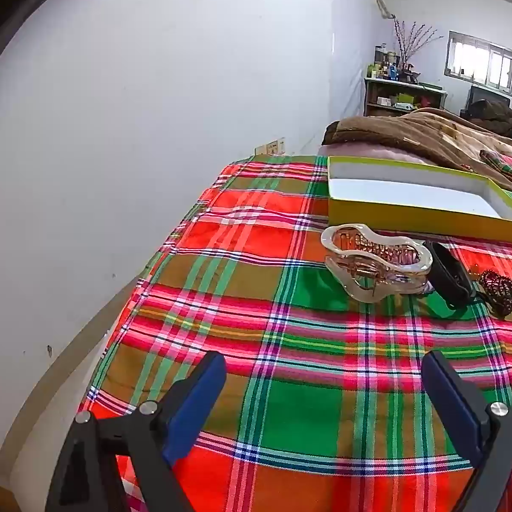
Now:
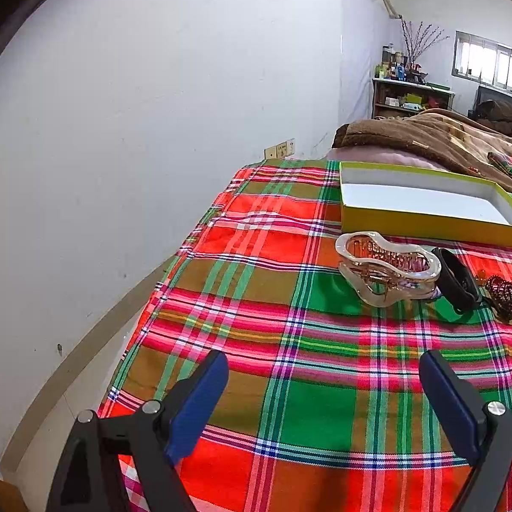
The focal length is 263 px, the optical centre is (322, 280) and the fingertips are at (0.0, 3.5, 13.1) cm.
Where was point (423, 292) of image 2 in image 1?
[413, 286]
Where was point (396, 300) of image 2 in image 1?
[385, 295]
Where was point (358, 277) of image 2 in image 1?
[345, 272]
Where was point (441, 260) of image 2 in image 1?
[432, 253]
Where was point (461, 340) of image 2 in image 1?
[454, 337]
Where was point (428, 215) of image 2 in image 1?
[419, 208]
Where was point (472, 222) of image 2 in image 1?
[465, 215]
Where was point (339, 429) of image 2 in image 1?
[323, 432]
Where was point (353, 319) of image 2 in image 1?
[339, 315]
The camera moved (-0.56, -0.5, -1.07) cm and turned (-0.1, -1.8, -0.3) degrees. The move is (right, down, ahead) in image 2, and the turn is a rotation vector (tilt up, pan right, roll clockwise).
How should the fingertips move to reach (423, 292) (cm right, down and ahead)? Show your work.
Same point in image 1: (413, 286)
Lens distortion: small
With the camera's turn undone = (413, 286) rotated by (0.1, 1.8, 0.3) degrees = (422, 286)
Disparity in y = 286 - 292 = -6 px, too small to triangulate
Estimated depth: about 19.7 cm
Right of the camera: about 8.0 cm
Down from the camera: about 0.9 cm
Offset = (right, down, depth) - fingertips = (8.0, 0.9, 19.7) - (0.0, 3.5, 13.1) = (8.0, -2.6, 6.6) cm
Between the fingers? no
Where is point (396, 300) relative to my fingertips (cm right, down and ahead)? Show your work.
Same point in image 1: (385, 295)
Lens distortion: small
With the camera's turn undone = (385, 295) rotated by (0.1, 1.8, 0.3) degrees = (394, 295)
Disparity in y = 295 - 300 = -5 px, too small to triangulate
Estimated depth: about 20.7 cm
Right of the camera: about 6.0 cm
Down from the camera: about 1.6 cm
Offset = (right, down, depth) - fingertips = (6.0, 1.6, 20.7) - (0.0, 3.5, 13.1) = (6.0, -1.9, 7.6) cm
Between the fingers? no
